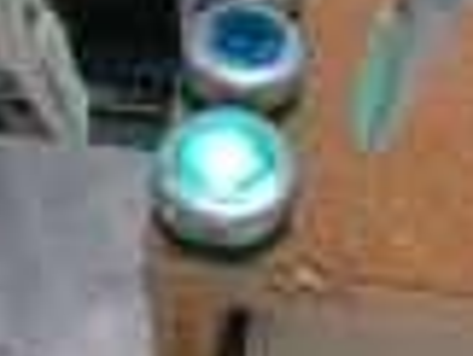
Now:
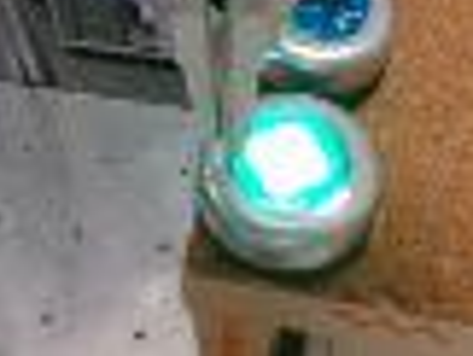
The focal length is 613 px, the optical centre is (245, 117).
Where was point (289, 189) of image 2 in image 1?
[225, 180]
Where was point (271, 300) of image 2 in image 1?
[215, 276]
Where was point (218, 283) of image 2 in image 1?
[171, 263]
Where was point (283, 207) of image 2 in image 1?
[221, 194]
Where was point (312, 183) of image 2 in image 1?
[243, 175]
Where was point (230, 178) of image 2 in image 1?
[178, 173]
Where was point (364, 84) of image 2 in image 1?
[284, 102]
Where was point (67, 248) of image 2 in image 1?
[18, 286]
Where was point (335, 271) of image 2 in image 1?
[265, 247]
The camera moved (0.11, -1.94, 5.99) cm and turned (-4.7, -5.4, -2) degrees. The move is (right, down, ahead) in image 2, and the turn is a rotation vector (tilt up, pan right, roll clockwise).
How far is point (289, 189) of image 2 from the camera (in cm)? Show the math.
In image 1: (225, 180)
Lens distortion: small
Corrected for the turn = (225, 180) rotated by (4.7, 5.4, 2) degrees = (282, 130)
Disparity in y = 130 - 189 = -59 px
Pixels from centre = 130 - 117 = 13 px
Depth = (focal length * move down - pixels from centre * move ahead) / disparity = (613 * (-1.94) - 13 * 5.99) / (-59) = (-1189.22 - 77.87) / (-59) = -1267.09 / (-59) = 21.5 cm
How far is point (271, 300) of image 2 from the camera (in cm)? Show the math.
In image 1: (215, 276)
Lens distortion: small
Corrected for the turn = (215, 276) rotated by (4.7, 5.4, 2) degrees = (268, 223)
Disparity in y = 223 - 300 = -77 px
Pixels from centre = 223 - 117 = 106 px
Depth = (focal length * move down - pixels from centre * move ahead) / disparity = (613 * (-1.94) - 106 * 5.99) / (-77) = (-1189.22 - 634.94) / (-77) = -1824.16 / (-77) = 23.7 cm
